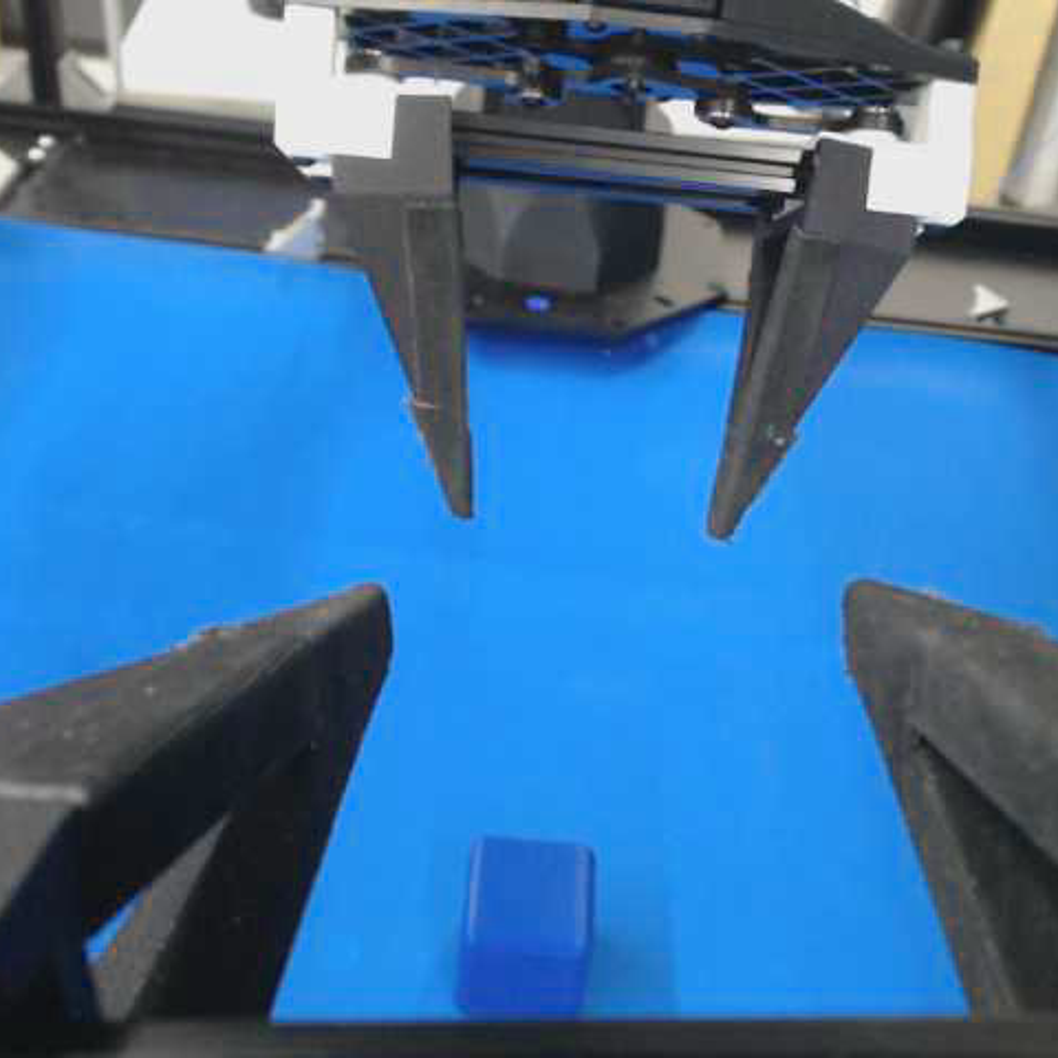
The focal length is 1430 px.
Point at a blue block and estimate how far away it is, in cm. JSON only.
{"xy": [525, 922], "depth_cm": 41.4}
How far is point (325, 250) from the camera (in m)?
0.790
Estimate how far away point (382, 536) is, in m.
0.605
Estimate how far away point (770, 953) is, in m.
0.472
